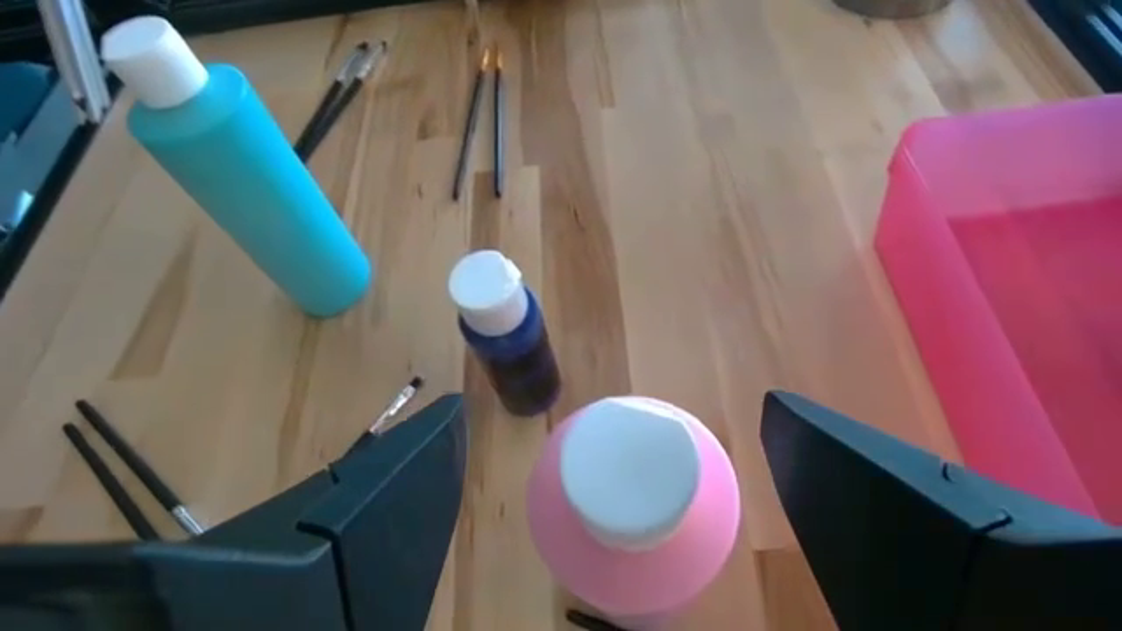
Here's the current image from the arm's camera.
Input: If you reflected this image in a mirror held along its bottom edge, would the reflection show the tall teal bottle seen at <204, 128> to the right or left of the tiny blue bottle seen at <504, 332>?
Output: Left.
Input: Reading the picture downward from its upper edge, which comes last, the tiny blue bottle seen at <504, 332> or the pink bottle seen at <633, 500>?
Output: The pink bottle.
Input: If the two objects switched spots, which would shift right in the camera's view, the tall teal bottle seen at <204, 128> or the pink bottle seen at <633, 500>?
Output: The tall teal bottle.
